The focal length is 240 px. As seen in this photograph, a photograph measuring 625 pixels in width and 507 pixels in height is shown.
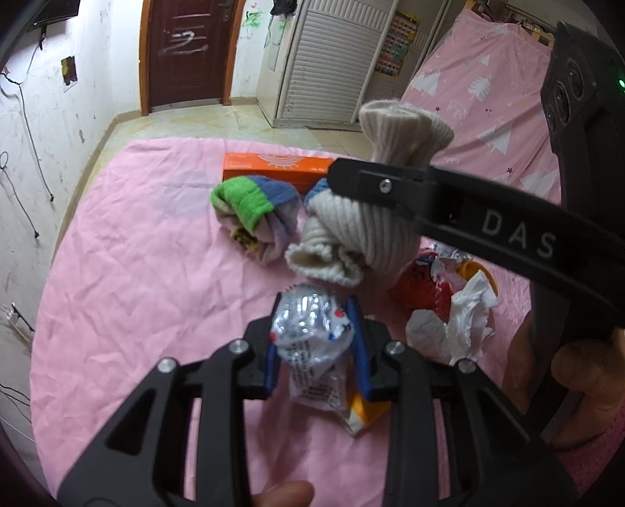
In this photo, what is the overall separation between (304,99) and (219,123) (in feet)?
2.367

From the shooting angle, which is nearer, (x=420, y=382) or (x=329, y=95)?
(x=420, y=382)

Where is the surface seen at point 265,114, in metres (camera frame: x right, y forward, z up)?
(-0.443, 1.871, 1.168)

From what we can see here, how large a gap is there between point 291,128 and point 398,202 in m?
2.024

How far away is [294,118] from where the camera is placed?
181.1cm

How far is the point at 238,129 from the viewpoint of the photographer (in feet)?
5.512

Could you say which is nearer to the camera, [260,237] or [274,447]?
[274,447]

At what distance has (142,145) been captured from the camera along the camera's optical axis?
0.180m

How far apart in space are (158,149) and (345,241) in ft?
0.656

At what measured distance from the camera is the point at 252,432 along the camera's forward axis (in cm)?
8.5

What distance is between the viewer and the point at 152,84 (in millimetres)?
1425

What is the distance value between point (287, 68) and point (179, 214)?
1.785 meters

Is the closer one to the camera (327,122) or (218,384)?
(218,384)

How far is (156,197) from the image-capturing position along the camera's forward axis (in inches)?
5.97

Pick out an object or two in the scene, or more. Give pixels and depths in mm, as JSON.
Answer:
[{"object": "wrapper", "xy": [313, 331], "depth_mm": 88}]

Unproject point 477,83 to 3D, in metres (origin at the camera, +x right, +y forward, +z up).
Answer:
(0.956, 0.934, 0.970)

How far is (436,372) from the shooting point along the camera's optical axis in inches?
2.64

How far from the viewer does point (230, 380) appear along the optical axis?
6.0 cm
